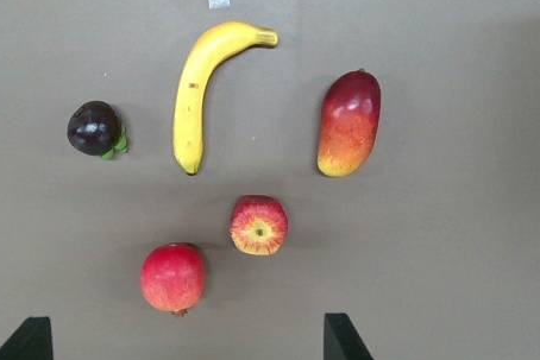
Prompt: How far should the hand move laterally to line up with the apple? No need to be exact.
Response: right: 2 in

Prompt: How far should the hand move laterally to line up with the round red fruit at (171, 277)? No need to be exact.
Response: left: 2 in

Prompt: How far should the hand move laterally to line up with the red-yellow mango? No need to be exact.
Response: right: 6 in

Prompt: How far should the hand move laterally to line up with the dark purple fruit at (94, 128)? No need to be exact.
Response: left: 5 in

Prompt: How far forward until the jaws are level with the apple? No need to be exact.
Response: 14 in

Prompt: How far in front of the end effector tip, along its axis, is the banana? No need to be exact.
Response: 14 in

Prompt: depth from camera for the round red fruit at (171, 277)
No need to be exact.
Response: 21 in

Prompt: Is the red-yellow mango still farther away than 20 in along the line the tool tip is pointing?
Response: no

